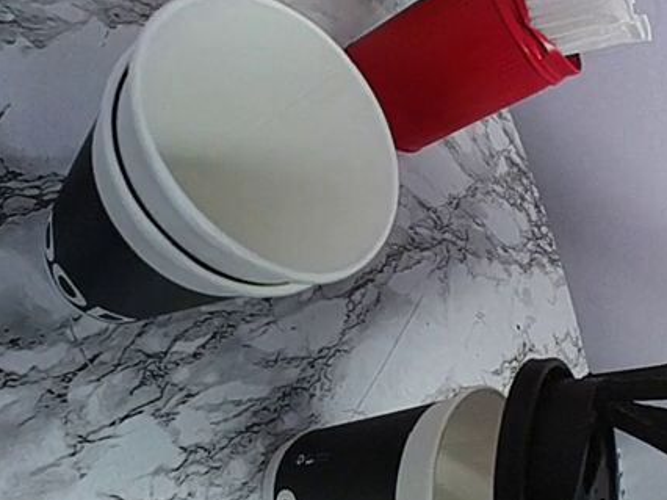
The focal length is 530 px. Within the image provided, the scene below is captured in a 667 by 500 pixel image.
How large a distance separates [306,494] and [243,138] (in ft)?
0.49

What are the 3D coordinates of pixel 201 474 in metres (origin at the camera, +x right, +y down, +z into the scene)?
(-0.059, 0.101, 0.219)

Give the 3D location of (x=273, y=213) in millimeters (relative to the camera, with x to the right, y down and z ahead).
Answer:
(-21, -12, 181)

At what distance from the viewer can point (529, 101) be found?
697mm

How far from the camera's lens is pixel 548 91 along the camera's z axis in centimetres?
67.7

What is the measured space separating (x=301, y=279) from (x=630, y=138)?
64.6 centimetres

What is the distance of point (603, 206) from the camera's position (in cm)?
64.3

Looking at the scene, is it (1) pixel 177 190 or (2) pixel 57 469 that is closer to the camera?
(1) pixel 177 190

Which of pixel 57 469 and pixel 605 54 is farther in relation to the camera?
pixel 605 54

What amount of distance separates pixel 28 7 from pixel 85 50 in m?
0.04

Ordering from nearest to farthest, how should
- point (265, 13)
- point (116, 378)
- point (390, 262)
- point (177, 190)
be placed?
point (177, 190) → point (265, 13) → point (116, 378) → point (390, 262)

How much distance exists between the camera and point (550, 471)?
136mm

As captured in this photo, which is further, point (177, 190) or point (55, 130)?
point (55, 130)

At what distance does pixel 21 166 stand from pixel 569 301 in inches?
23.70

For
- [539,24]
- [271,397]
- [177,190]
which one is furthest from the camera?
[539,24]

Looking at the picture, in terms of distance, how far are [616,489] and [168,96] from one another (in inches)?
8.52

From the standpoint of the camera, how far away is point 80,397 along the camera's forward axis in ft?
0.63

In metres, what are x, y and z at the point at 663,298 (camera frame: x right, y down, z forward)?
(0.429, 0.056, 0.595)

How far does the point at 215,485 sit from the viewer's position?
8.71 inches

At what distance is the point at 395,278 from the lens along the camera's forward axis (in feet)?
1.19

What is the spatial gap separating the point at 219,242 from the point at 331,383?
198 millimetres

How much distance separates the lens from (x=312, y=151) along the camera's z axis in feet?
0.58

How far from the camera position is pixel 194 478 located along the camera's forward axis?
216 mm
